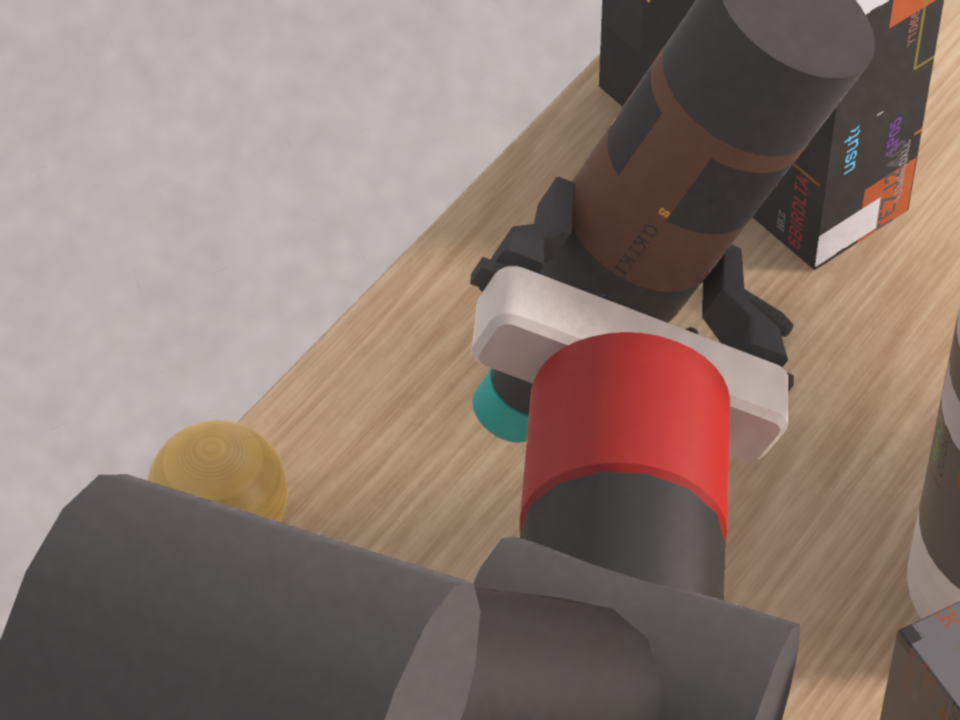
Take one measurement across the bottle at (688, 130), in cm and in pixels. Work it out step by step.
Real span ~ 5.9 cm
Edge pixels: (635, 89), (770, 192)
Apparent span = sqrt((770 - 635)**2 + (192 - 89)**2) = 170 px
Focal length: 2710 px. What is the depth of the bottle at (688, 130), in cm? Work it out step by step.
Distance = focal length * real span / apparent span = 2710 * 5.9 / 170 = 94.1 cm
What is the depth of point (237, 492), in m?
1.06
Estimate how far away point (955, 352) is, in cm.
97.3
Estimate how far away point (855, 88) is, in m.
1.11
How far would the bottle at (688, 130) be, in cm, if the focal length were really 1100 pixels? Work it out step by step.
Distance = focal length * real span / apparent span = 1100 * 5.9 / 170 = 38.2 cm
